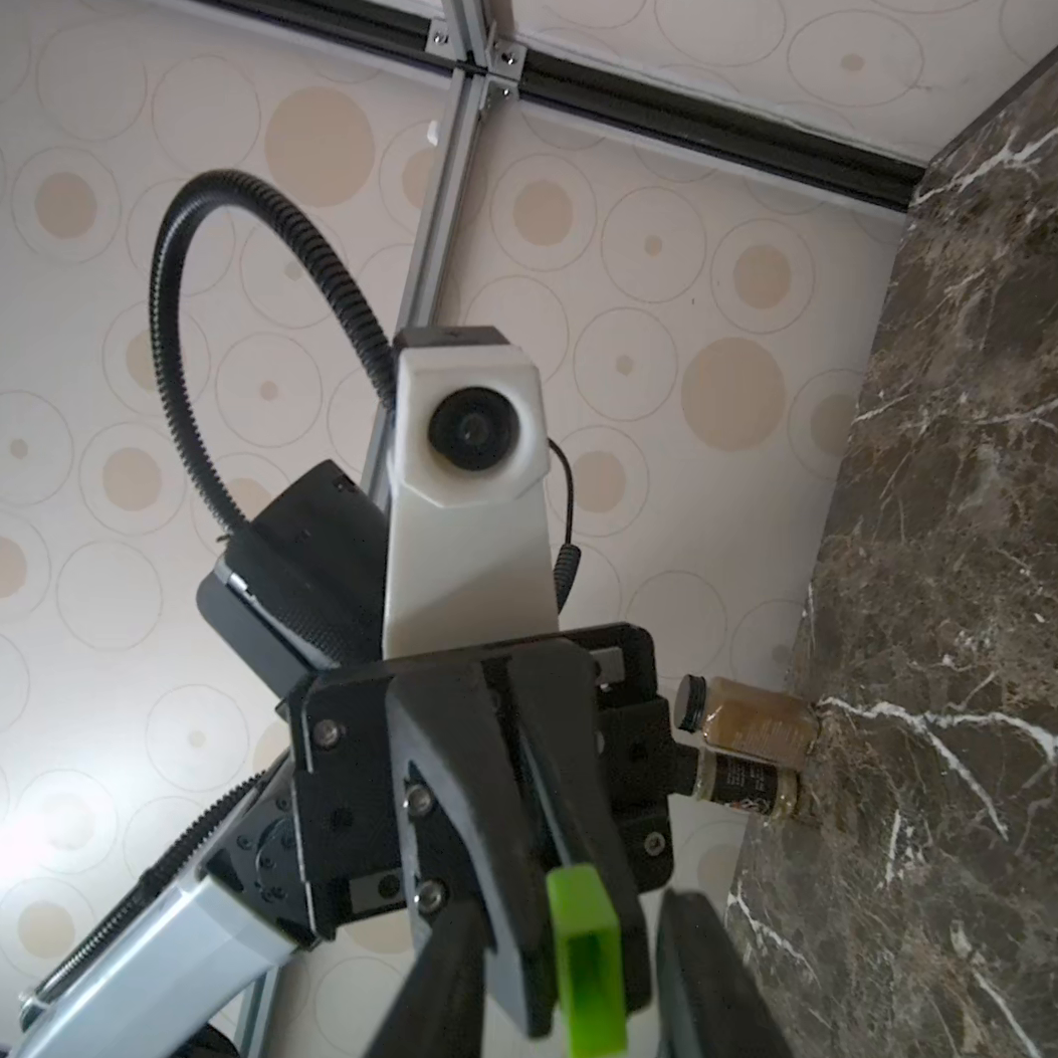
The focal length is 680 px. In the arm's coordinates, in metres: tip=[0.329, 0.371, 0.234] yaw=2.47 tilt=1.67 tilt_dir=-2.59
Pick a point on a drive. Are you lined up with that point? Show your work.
Drive: pixel (587, 976)
Spot straight below the gripper: (579, 932)
Gap right in the picture: about -0.005 m
Gap up in the picture: about -0.002 m
Picture right, in the arm's axes = (cos(yaw), sin(yaw)) = (cos(2.47), sin(2.47)) = (-0.783, 0.622)
Picture up, in the arm's axes = (-sin(yaw), cos(yaw)) = (-0.622, -0.783)
Move = gap right * picture right + gap up * picture up = -0.005 * (-0.783, 0.622) + (-0.002) * (-0.622, -0.783) = (0.005, -0.002) m
Goal = tip + move = (0.329, 0.371) + (0.005, -0.002) = (0.334, 0.369) m
Length of the move = sqrt(0.005^2 + (-0.002)^2) = 0.005 m
Lined up (within 0.02 m)? 0.005 < 0.02, so yes
